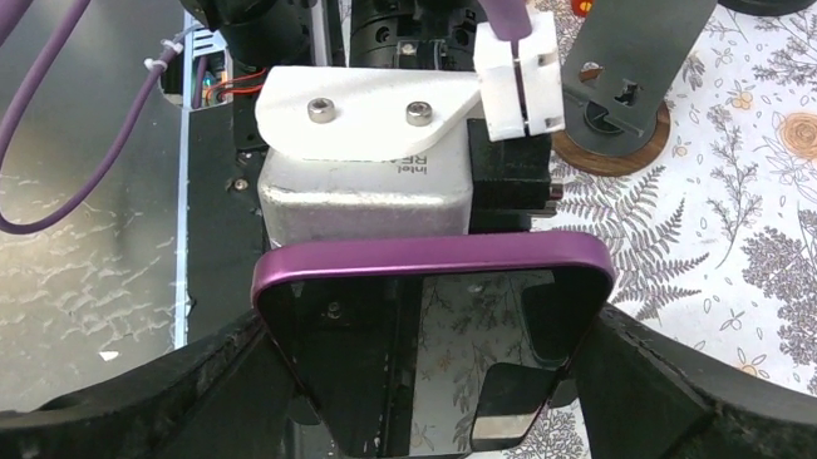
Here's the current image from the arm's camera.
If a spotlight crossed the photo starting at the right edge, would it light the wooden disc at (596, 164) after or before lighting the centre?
before
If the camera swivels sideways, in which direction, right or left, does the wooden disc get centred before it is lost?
right
